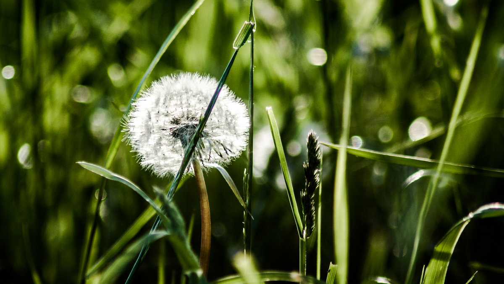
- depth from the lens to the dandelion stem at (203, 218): 17 cm
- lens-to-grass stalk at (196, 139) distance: 17 cm
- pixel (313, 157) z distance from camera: 16 cm
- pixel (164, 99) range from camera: 21 cm
